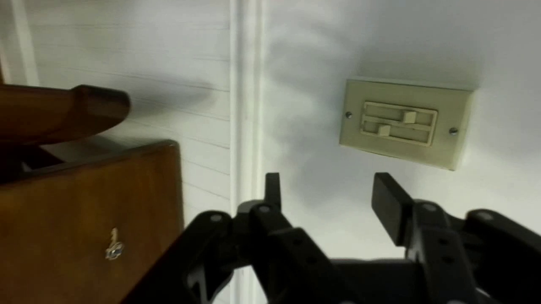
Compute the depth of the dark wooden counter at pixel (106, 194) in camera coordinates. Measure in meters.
Around 0.469 m.
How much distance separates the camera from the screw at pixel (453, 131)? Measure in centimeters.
Roughly 27.0 cm from the viewpoint.
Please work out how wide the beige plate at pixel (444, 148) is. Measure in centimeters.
Something like 7.0 cm.
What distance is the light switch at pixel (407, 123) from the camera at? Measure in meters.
0.287 m.
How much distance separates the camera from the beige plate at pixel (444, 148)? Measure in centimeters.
Its depth is about 27.7 cm.
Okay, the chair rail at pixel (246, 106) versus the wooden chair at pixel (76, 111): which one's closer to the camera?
The wooden chair, I think.
